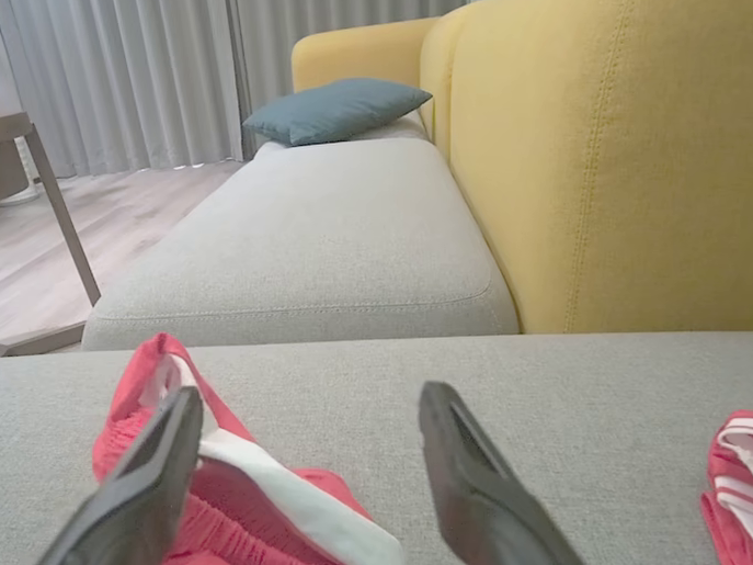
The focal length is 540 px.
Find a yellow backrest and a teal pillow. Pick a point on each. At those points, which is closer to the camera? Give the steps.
Yellow backrest: pixel (689, 88), depth: about 43.1 cm
Teal pillow: pixel (343, 108), depth: about 163.4 cm
Comparison: 43.1 < 163.4
Closer to the camera: yellow backrest
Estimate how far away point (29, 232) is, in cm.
263.1
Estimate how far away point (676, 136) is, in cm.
44.9
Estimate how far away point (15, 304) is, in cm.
175.5
